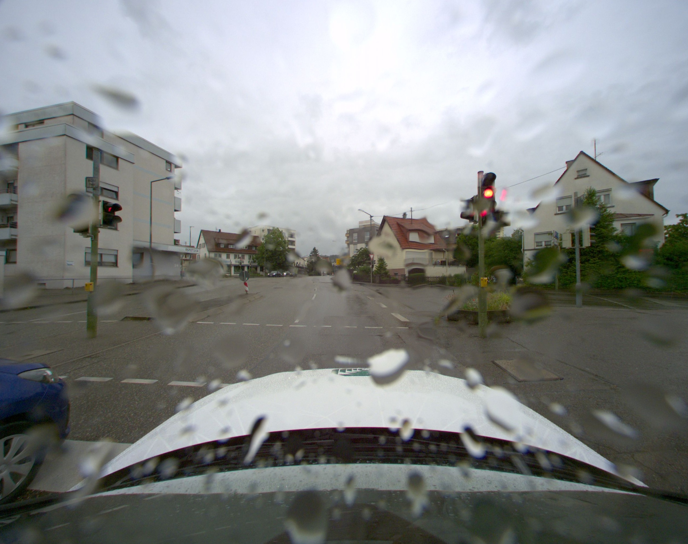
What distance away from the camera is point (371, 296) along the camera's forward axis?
49.3 ft

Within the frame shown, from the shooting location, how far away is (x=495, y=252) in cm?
2957

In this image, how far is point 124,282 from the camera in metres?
24.2

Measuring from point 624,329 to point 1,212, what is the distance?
1546 inches

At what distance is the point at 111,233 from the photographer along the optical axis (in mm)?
23091

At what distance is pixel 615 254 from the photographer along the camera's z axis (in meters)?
17.8

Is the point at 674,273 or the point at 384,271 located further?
the point at 384,271

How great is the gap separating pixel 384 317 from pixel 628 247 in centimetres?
1977

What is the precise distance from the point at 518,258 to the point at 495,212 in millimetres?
26680

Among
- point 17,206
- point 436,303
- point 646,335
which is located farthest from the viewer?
point 17,206

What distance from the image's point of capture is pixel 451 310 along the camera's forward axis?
7.22 metres

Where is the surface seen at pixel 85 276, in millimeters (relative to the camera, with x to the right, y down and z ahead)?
(-21629, 474, 21108)

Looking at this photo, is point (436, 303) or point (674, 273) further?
point (674, 273)

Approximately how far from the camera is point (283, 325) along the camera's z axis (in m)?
7.29

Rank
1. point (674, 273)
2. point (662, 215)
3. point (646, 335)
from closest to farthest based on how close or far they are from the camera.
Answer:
point (646, 335) → point (674, 273) → point (662, 215)

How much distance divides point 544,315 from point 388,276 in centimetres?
2462

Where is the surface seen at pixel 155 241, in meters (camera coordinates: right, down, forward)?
(-21.84, -3.29, 29.17)

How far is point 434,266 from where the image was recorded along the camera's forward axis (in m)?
30.6

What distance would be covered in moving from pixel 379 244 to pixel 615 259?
24.5 meters

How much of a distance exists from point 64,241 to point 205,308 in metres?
20.3

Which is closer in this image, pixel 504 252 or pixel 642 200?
pixel 642 200

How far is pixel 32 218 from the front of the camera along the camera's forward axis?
20707 millimetres

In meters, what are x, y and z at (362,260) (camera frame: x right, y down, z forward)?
(2.21, -1.58, 42.65)
